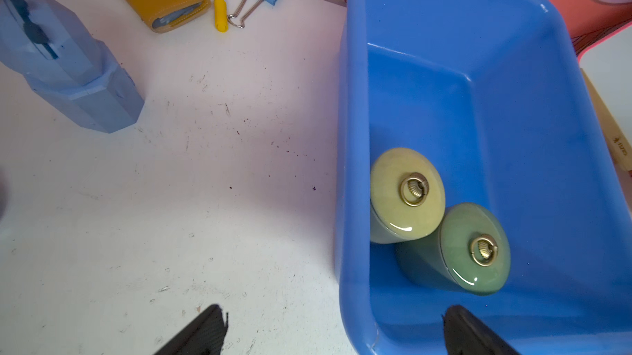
**Question:** distance camera the blue basket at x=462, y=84
In millimetres, please. Roughly is fine.
**Answer:** I'd estimate 402 millimetres.

**Question:** How far sideways must you move the gripper to be aligned with the blue basket, in millimetres? Roughly is fine.
**Answer:** 224 millimetres right or so.

